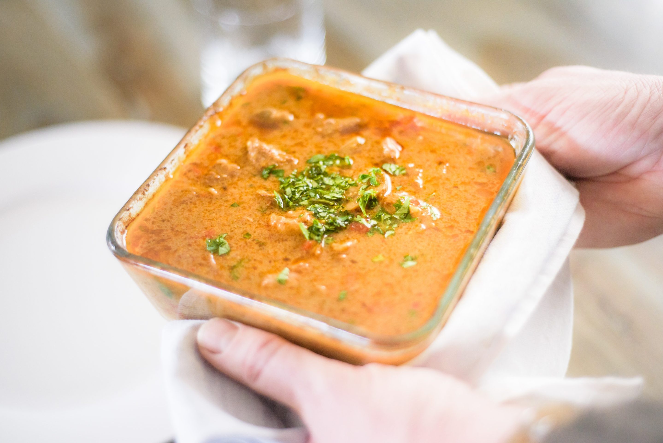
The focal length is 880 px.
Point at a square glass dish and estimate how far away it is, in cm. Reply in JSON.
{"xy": [293, 318], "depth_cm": 38.0}
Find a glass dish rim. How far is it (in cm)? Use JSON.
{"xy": [315, 317], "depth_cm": 37.7}
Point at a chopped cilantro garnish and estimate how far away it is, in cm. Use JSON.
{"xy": [318, 194], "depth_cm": 43.7}
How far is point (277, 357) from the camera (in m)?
0.393
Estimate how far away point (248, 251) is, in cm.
41.9
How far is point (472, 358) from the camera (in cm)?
40.1
